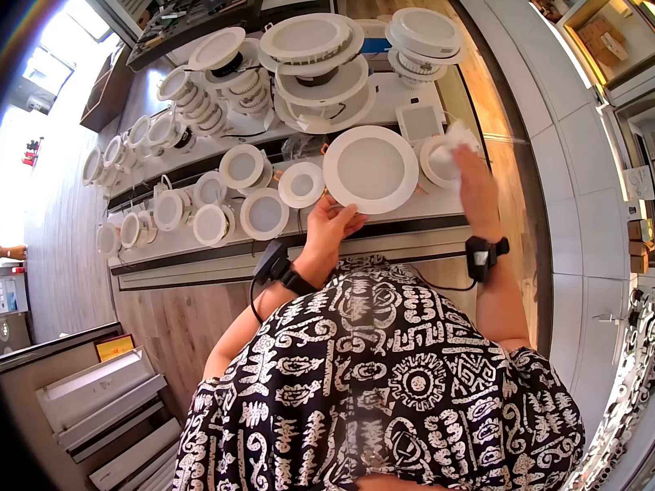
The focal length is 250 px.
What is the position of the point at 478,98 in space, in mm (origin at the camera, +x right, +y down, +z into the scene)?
(1009, -1057, 1305)

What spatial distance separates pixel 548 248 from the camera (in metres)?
1.219

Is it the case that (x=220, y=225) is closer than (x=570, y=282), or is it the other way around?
(x=220, y=225)

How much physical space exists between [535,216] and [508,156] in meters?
0.445

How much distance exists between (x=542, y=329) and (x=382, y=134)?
1829 mm

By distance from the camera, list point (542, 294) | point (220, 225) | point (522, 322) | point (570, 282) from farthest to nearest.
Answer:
point (542, 294) → point (570, 282) → point (220, 225) → point (522, 322)

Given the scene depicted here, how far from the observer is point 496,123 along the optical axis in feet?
4.271

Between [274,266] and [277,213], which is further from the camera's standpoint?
[277,213]

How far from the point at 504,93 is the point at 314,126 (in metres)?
1.766

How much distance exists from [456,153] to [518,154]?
1.457 metres

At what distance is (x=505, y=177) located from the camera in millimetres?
1269

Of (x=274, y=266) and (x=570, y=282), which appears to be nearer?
(x=274, y=266)

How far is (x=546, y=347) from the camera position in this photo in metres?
1.203

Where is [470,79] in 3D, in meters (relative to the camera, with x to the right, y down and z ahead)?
(0.975, -1.235, 1.306)

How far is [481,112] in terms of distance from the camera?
1.315 meters

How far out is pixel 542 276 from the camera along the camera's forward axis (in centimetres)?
123.2

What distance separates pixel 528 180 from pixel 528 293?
77.7 centimetres

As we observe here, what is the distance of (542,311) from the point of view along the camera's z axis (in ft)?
4.054

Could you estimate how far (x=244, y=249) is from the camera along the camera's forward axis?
1.886ft

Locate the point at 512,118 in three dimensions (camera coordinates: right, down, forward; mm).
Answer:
(1262, -932, 1252)

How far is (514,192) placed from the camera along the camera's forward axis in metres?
1.257

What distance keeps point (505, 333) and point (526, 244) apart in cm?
138.8

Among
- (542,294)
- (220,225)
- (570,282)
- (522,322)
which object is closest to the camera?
(522,322)
